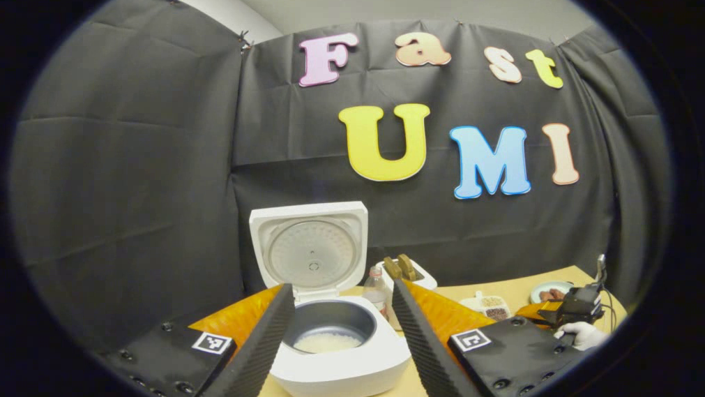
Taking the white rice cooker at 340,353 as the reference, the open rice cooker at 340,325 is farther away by 22.2 centimeters.
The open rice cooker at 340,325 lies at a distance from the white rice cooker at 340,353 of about 23.9 centimeters.
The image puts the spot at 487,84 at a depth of 74.8 centimeters.
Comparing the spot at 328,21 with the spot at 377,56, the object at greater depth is the spot at 328,21.
